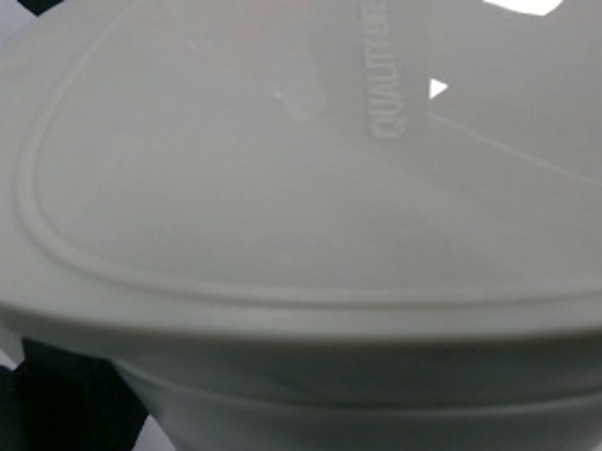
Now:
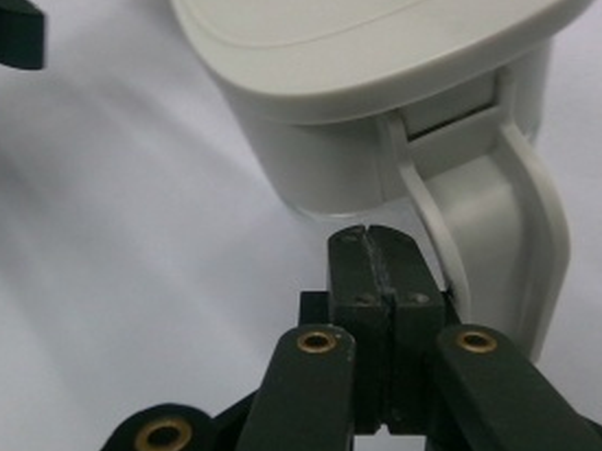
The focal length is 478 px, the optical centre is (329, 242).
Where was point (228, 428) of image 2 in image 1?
on the gripper
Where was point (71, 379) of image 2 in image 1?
out of view
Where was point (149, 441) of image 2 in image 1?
on the gripper
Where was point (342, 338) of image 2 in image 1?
on the gripper
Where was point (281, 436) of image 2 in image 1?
on the gripper
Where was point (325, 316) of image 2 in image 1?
on the gripper
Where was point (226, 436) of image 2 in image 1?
on the gripper
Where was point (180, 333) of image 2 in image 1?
out of view
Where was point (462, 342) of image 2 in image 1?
on the gripper
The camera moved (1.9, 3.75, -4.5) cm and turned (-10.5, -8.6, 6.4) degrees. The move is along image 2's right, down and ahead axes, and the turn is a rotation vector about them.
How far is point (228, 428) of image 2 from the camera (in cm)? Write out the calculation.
Match in image 1: it moves with the camera, so can't triangulate
Depth: about 6.1 cm
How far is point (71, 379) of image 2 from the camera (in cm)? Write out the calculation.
Match in image 1: out of view, so can't triangulate
Depth: about 18.7 cm
